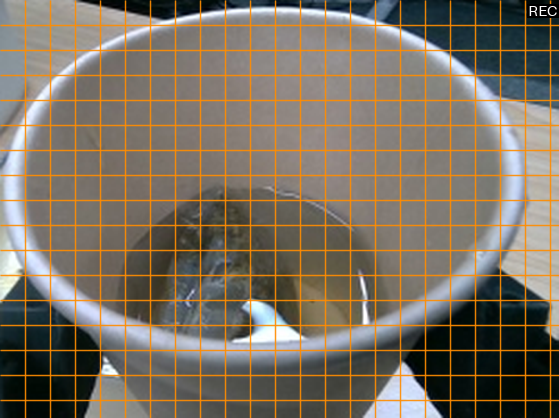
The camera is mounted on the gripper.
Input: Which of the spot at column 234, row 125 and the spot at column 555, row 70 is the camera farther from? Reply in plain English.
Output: Of the spot at column 234, row 125 and the spot at column 555, row 70, the one with the larger depth is the spot at column 555, row 70.
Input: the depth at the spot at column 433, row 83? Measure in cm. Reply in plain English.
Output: Measured from the camera, the spot at column 433, row 83 is 8.5cm away.
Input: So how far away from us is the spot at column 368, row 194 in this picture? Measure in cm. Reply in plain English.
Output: The spot at column 368, row 194 appears at a camera distance of 10.9cm.
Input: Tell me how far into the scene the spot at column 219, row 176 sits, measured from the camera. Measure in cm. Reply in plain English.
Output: The distance from the camera to the spot at column 219, row 176 is 12.6cm.
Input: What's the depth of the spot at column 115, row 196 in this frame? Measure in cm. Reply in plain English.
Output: Looking through the camera, the spot at column 115, row 196 is about 9.6cm away.
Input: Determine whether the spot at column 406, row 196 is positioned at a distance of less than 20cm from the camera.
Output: yes
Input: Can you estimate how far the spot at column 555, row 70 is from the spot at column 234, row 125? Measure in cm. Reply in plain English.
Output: Going straight from the spot at column 234, row 125 to the spot at column 555, row 70 covers 194.8cm.
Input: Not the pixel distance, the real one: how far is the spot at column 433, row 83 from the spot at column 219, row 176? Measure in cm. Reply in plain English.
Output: The vector from the spot at column 433, row 83 to the spot at column 219, row 176 has a length of 5.9cm.
